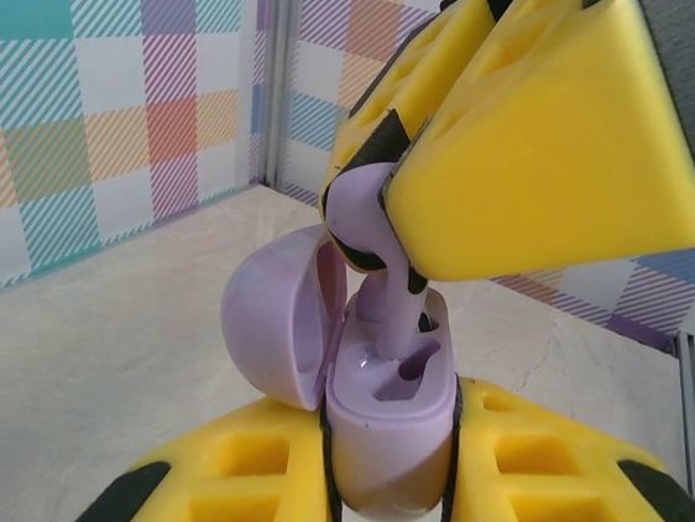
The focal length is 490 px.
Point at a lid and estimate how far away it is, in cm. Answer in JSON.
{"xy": [285, 298], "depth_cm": 6.7}
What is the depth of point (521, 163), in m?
0.06
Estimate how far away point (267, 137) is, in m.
0.89
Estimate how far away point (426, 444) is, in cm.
6.6
